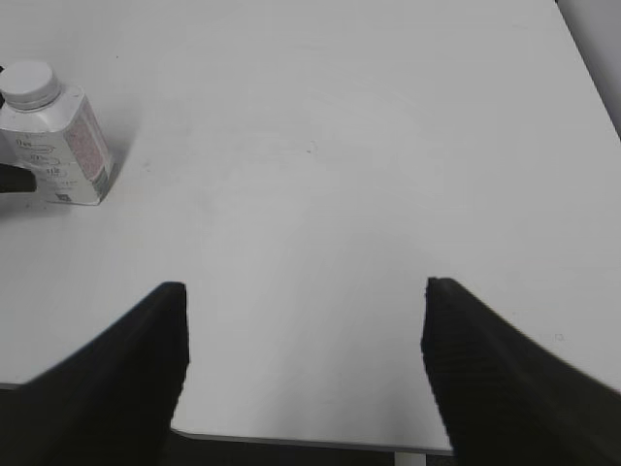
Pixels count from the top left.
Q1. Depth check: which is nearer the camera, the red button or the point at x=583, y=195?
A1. I don't see any red button in this image.

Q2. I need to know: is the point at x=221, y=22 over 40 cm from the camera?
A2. Yes

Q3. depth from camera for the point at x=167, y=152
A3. 47.9 cm

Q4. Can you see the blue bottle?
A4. No

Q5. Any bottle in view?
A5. Yes

